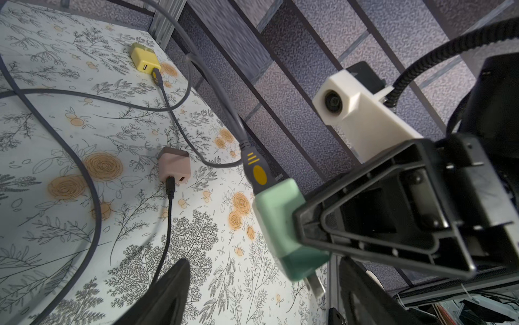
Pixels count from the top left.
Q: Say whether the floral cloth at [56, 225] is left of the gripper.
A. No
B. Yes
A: B. Yes
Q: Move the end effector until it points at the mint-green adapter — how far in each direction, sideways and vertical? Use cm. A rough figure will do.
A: 1 centimetre right; 2 centimetres up
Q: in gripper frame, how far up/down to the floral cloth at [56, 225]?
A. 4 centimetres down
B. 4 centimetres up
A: A. 4 centimetres down
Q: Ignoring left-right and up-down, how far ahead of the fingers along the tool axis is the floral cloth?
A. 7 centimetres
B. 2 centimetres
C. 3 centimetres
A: A. 7 centimetres
